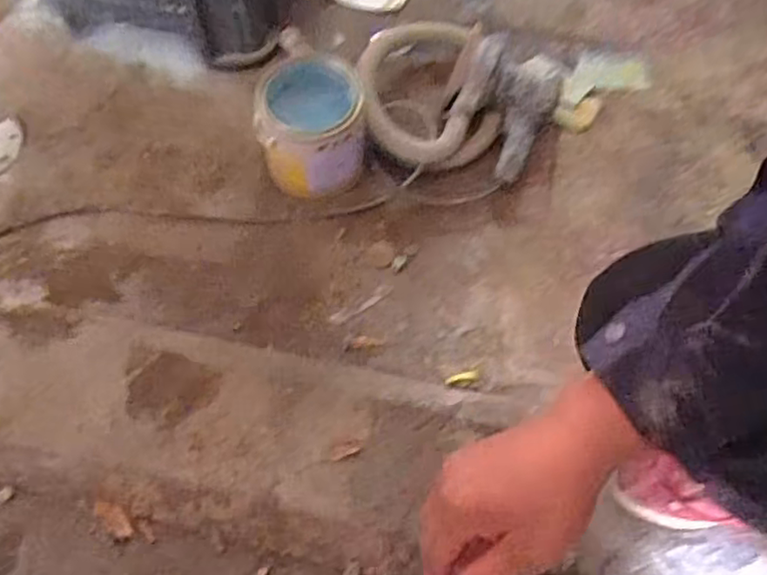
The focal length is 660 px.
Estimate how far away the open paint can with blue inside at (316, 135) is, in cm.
101.0
